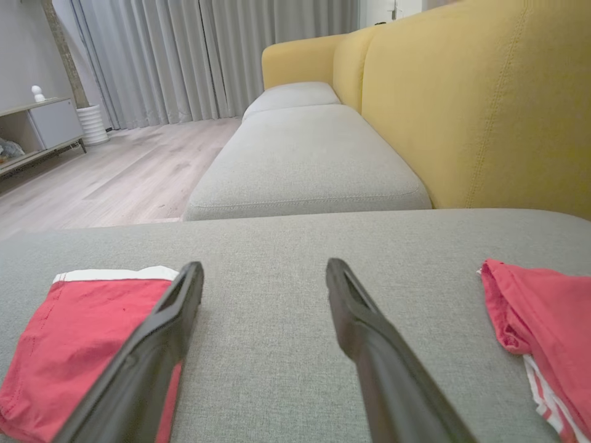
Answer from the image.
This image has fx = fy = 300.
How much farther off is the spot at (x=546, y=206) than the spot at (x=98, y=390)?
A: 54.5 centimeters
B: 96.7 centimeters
A: 54.5 centimeters
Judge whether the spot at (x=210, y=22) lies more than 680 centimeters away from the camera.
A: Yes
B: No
B: No
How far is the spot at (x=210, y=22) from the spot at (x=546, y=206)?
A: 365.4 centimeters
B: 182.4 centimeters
A: 365.4 centimeters
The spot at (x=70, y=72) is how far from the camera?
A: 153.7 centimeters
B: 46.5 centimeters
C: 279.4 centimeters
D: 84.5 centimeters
C: 279.4 centimeters
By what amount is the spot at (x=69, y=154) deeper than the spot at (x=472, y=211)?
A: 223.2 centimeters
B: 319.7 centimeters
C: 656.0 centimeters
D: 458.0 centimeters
A: 223.2 centimeters
